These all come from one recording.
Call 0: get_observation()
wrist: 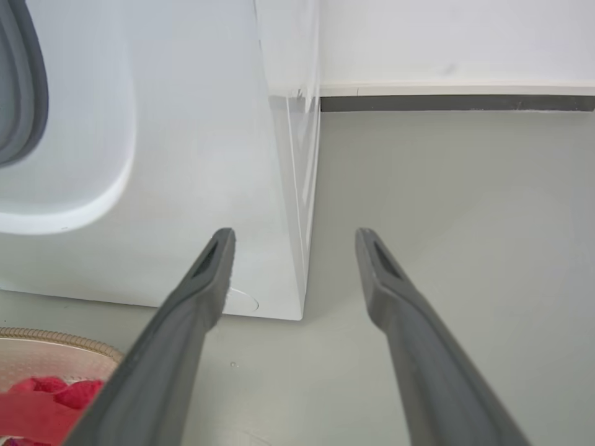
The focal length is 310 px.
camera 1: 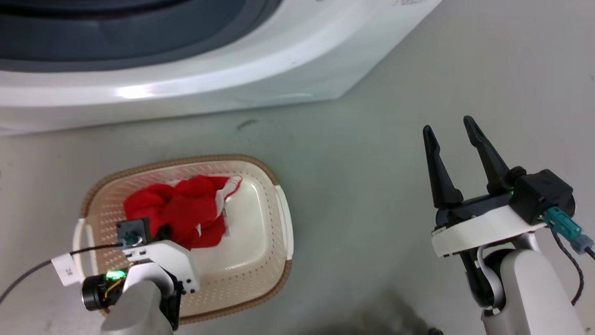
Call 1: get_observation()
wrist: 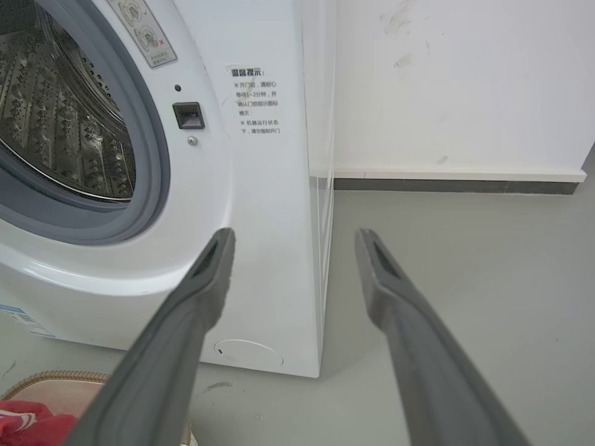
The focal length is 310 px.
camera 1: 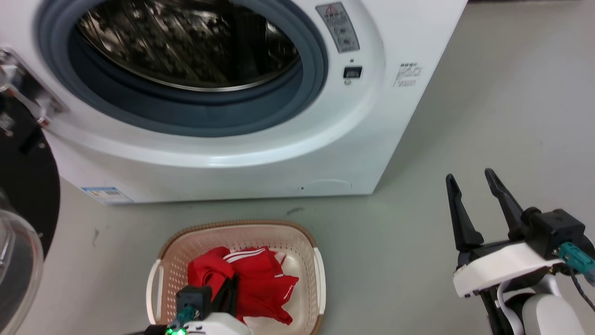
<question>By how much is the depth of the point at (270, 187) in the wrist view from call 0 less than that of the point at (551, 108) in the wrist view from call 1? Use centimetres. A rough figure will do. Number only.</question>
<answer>49</answer>
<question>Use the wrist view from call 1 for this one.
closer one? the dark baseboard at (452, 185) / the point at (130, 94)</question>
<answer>point at (130, 94)</answer>
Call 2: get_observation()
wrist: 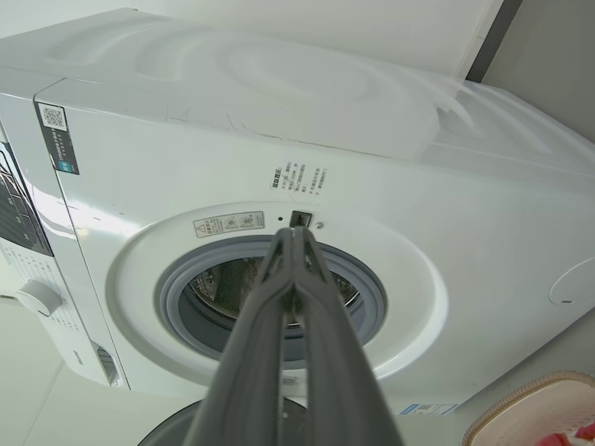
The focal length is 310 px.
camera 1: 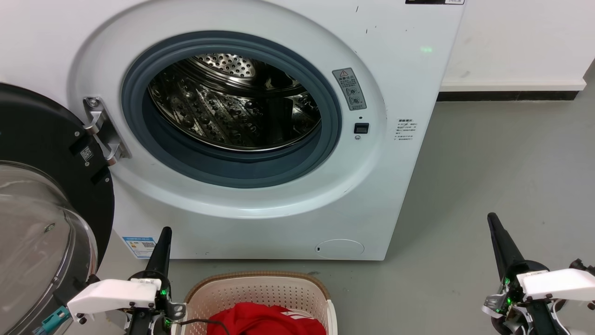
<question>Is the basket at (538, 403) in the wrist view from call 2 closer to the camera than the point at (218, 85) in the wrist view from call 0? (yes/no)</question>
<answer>No</answer>
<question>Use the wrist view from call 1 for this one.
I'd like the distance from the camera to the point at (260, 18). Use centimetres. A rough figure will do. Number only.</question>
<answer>18</answer>
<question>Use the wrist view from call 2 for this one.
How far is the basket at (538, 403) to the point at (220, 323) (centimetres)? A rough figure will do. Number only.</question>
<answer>51</answer>
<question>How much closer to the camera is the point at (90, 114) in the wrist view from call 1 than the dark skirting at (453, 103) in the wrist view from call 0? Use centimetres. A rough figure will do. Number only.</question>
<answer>12</answer>
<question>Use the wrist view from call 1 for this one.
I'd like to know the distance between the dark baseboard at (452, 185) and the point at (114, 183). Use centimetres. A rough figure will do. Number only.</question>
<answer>87</answer>
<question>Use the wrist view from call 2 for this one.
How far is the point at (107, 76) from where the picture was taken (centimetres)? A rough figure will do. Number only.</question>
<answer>29</answer>
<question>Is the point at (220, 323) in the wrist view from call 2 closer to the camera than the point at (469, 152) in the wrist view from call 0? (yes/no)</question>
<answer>Yes</answer>
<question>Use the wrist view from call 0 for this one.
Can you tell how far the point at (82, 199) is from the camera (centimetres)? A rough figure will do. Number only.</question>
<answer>29</answer>
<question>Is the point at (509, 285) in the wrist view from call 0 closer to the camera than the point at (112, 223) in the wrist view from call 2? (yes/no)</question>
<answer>No</answer>
